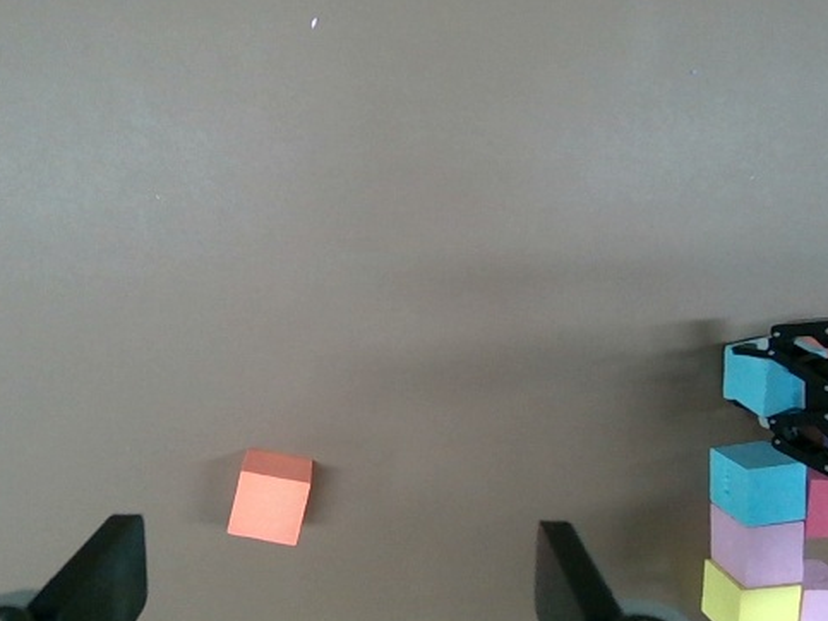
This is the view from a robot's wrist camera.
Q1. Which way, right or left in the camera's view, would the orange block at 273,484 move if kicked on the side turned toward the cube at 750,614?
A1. Left

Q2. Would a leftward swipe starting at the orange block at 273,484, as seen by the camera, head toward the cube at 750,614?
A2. No

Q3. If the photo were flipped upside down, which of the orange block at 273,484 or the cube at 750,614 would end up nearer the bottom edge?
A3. The orange block

